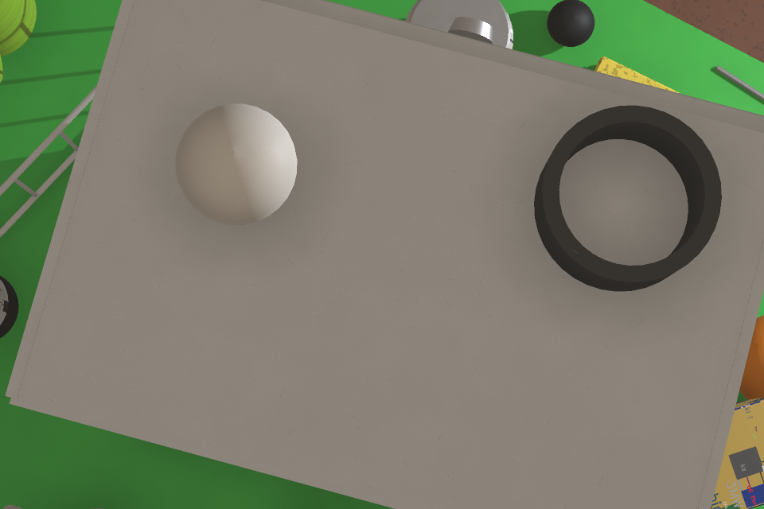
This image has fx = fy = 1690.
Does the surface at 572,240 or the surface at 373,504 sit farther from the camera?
surface at 373,504

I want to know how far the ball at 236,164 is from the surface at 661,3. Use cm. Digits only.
151.5

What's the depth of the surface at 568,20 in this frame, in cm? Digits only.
139.4

